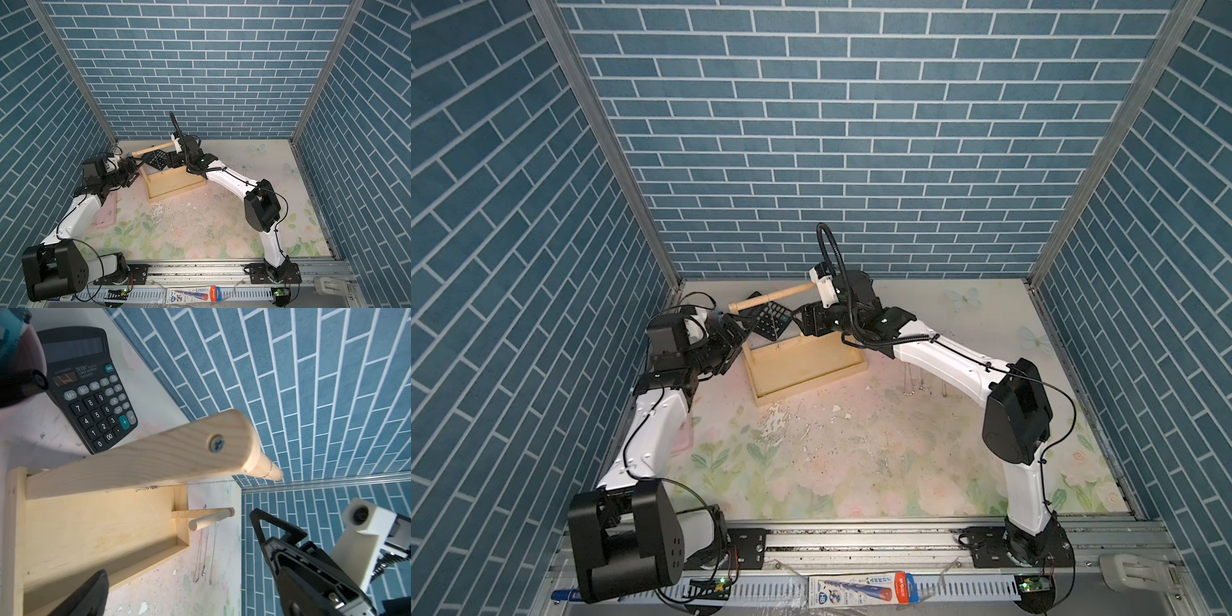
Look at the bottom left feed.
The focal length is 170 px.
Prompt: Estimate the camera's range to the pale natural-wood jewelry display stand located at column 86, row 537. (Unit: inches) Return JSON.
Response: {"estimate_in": 8.9}

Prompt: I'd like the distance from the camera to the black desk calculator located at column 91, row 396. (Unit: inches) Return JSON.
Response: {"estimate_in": 9.7}

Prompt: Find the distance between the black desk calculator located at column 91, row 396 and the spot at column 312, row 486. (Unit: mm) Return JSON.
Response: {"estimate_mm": 933}

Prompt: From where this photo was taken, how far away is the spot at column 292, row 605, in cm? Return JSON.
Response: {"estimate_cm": 7.4}

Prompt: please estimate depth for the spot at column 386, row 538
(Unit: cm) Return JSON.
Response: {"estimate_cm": 16.7}

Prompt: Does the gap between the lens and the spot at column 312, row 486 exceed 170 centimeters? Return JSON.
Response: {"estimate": false}

